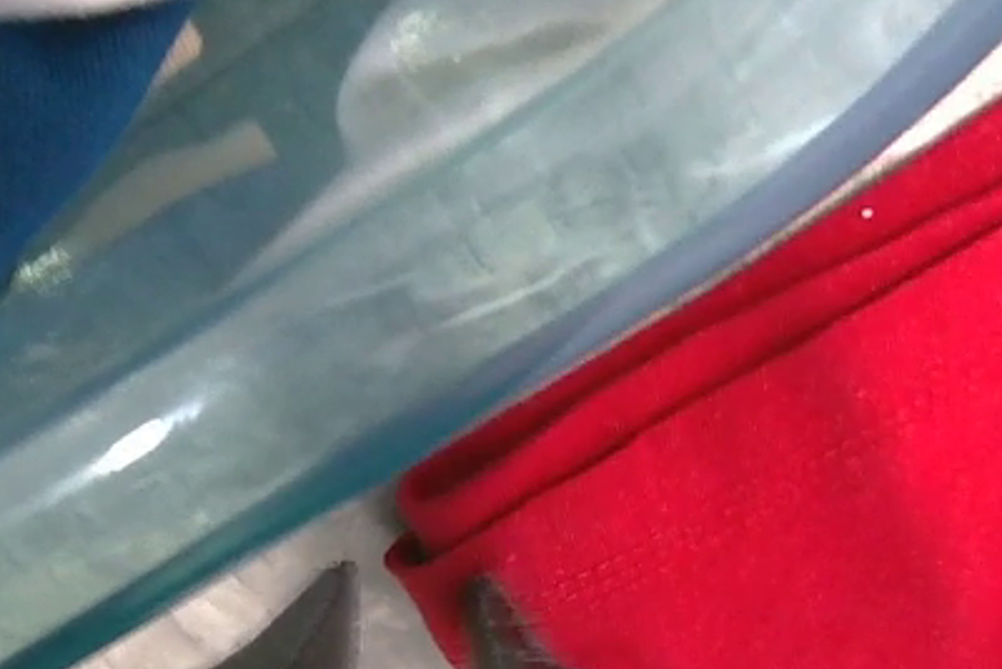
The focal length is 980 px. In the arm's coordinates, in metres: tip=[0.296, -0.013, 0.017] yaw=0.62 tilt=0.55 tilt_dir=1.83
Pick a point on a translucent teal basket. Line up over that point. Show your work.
Translucent teal basket: pixel (404, 201)
Going straight down, the gripper lands at: (400, 572)
Error right in the image ≈ 0.001 m
Error up in the image ≈ 0.057 m
Image right, in the arm's axes = (cos(yaw), sin(yaw)) = (cos(0.62), sin(0.62)) = (0.814, 0.581)
Image up, in the arm's axes = (-sin(yaw), cos(yaw)) = (-0.581, 0.814)
Move = error right * image right + error up * image up = 0.001 * (0.814, 0.581) + 0.057 * (-0.581, 0.814) = (-0.032, 0.047) m
Target = tip + move = (0.296, -0.013) + (-0.032, 0.047) = (0.264, 0.034) m
Length of the move = sqrt((-0.032)^2 + 0.047^2) = 0.057 m
Lined up to begin with (within 0.02 m)? 0.057 >= 0.02, so no
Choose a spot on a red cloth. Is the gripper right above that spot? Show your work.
Red cloth: pixel (893, 514)
Going straight down, the gripper lands at: (400, 572)
Error right in the image ≈ 0.084 m
Error up in the image ≈ 0.004 m
Image right, in the arm's axes = (cos(yaw), sin(yaw)) = (cos(0.62), sin(0.62)) = (0.814, 0.581)
Image up, in the arm's axes = (-sin(yaw), cos(yaw)) = (-0.581, 0.814)
Move = error right * image right + error up * image up = 0.084 * (0.814, 0.581) + 0.004 * (-0.581, 0.814) = (0.066, 0.052) m
Target = tip + move = (0.296, -0.013) + (0.066, 0.052) = (0.362, 0.039) m
Length of the move = sqrt(0.066^2 + 0.052^2) = 0.084 m
Lined up (within 0.02 m)? 0.084 >= 0.02, so no
